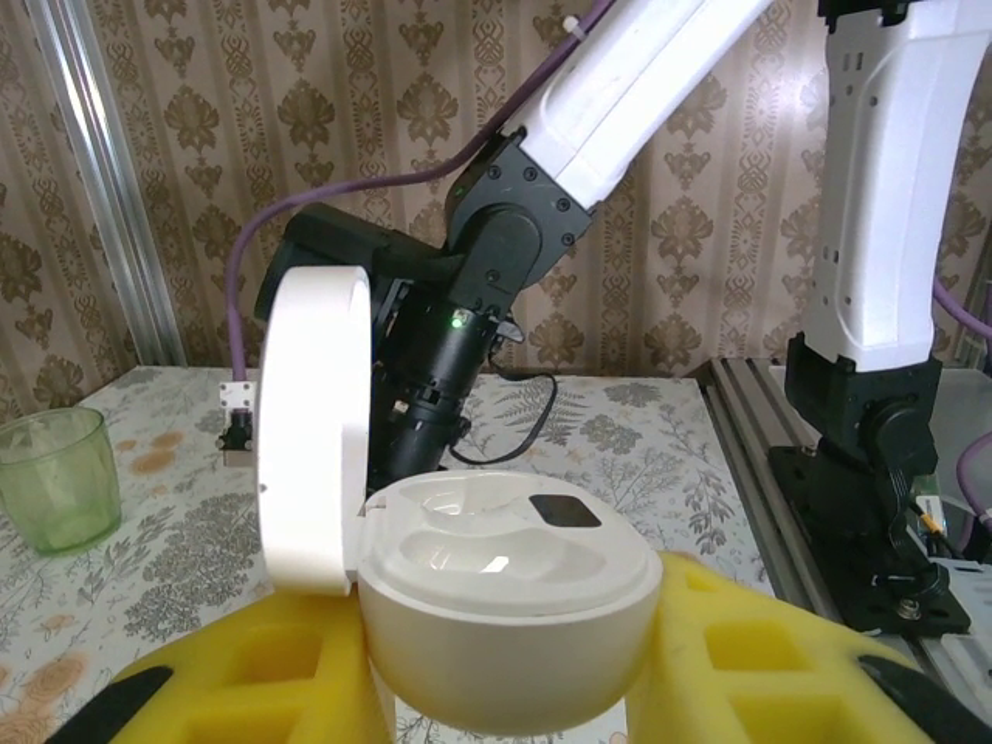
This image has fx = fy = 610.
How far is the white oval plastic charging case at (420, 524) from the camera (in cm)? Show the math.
Real span ~ 5.4 cm
Opposite edges: (262, 375), (612, 704)
Span in pixels = sqrt((612 - 262)**2 + (704 - 375)**2) = 480 px
Distance = focal length * real span / span in pixels = 610 * 5.4 / 480 = 6.9 cm
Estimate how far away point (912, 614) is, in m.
0.36
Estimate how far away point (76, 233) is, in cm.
70.5
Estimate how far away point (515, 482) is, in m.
0.09
